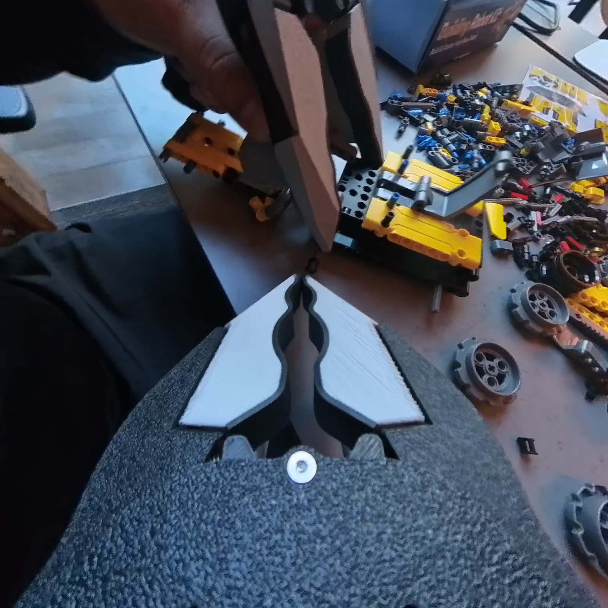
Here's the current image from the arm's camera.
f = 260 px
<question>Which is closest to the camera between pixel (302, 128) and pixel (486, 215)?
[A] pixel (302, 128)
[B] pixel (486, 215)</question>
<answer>[A] pixel (302, 128)</answer>
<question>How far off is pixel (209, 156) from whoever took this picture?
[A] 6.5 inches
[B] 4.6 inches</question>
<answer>[A] 6.5 inches</answer>
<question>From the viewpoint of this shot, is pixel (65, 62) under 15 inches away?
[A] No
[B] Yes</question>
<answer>[B] Yes</answer>
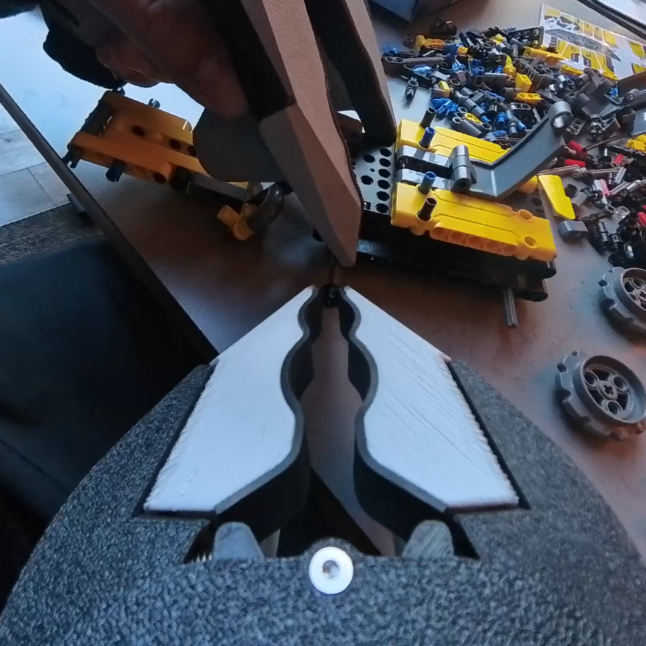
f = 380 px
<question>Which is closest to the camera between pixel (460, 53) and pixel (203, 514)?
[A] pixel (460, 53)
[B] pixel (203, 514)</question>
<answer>[B] pixel (203, 514)</answer>
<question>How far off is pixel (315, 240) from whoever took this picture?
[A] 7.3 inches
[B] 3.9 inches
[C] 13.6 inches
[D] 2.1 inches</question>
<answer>[A] 7.3 inches</answer>
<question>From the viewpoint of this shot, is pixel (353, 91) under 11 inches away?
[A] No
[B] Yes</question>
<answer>[B] Yes</answer>
